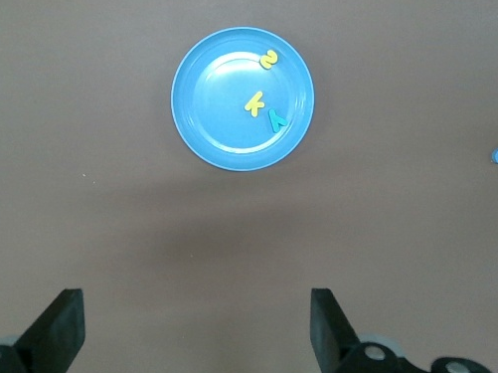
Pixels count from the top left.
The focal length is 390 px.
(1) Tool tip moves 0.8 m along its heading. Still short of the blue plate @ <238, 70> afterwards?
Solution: no
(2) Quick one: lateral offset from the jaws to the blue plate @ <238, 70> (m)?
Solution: Something like 0.031 m to the right.
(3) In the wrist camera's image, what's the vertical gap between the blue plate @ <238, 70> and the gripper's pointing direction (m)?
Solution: Target offset 0.143 m up.
